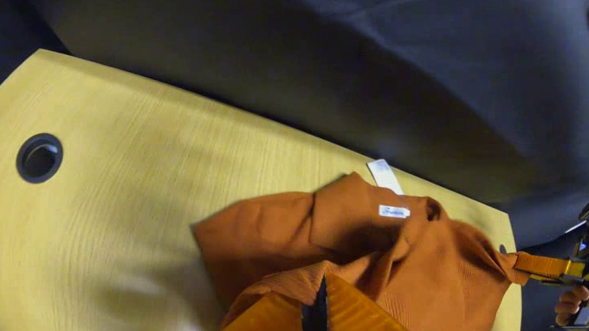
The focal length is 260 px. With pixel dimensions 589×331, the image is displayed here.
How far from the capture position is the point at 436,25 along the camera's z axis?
101 millimetres

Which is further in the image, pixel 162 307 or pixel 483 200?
pixel 483 200

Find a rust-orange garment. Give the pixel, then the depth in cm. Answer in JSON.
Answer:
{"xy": [417, 260], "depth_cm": 22.2}

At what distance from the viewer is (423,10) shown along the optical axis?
96mm

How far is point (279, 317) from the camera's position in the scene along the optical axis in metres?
0.091

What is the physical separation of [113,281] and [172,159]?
0.428 ft

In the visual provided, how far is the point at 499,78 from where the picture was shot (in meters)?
0.122

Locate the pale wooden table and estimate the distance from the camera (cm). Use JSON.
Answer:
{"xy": [109, 236], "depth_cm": 15.5}

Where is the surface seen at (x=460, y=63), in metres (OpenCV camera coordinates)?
(0.099, -0.072, 0.122)

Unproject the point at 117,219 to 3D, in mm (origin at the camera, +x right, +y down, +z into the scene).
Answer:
(-140, 47, 165)

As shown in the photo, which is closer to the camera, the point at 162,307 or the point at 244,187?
the point at 162,307

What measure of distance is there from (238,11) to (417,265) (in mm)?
280

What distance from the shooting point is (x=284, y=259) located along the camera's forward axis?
20.5cm

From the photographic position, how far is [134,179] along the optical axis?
0.189m

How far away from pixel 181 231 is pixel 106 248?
0.067m

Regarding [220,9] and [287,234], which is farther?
[287,234]

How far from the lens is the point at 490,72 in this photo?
12.0cm

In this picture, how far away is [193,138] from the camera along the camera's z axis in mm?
235

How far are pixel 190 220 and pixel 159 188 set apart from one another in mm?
40
